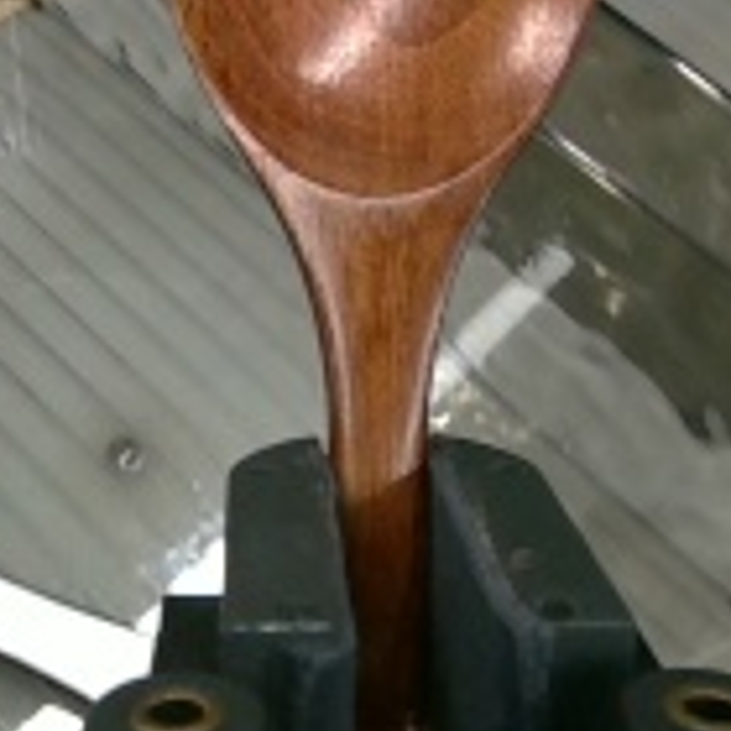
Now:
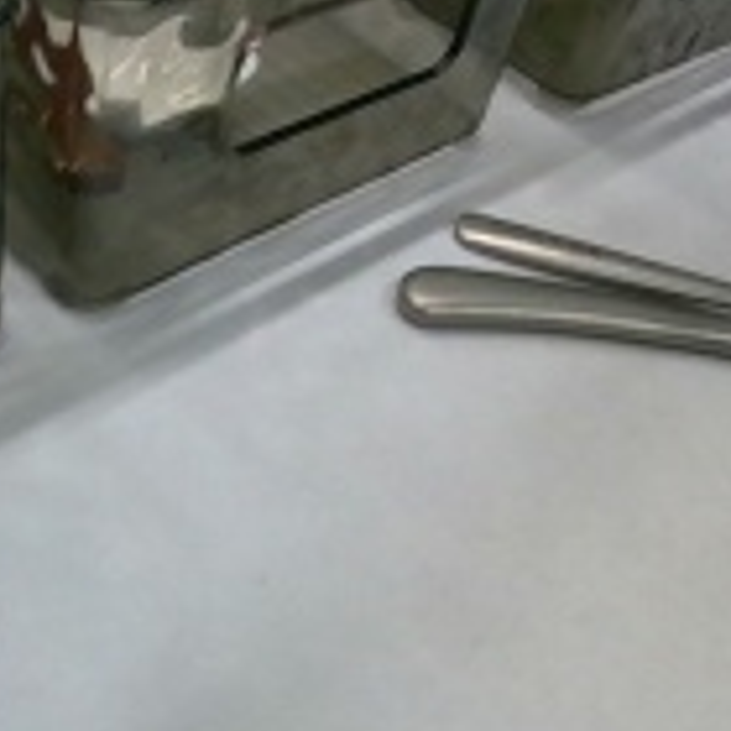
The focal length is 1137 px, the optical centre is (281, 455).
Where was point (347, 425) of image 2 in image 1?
out of view
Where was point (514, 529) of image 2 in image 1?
out of view
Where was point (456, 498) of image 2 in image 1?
out of view
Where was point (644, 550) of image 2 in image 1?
out of view
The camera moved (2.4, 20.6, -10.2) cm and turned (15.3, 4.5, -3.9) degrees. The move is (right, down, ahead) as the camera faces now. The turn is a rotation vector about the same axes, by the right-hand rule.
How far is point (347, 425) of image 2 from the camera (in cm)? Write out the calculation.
In image 1: out of view, so can't triangulate
Depth ≈ 24.7 cm
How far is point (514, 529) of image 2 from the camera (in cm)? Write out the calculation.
In image 1: out of view, so can't triangulate
Depth ≈ 23.7 cm
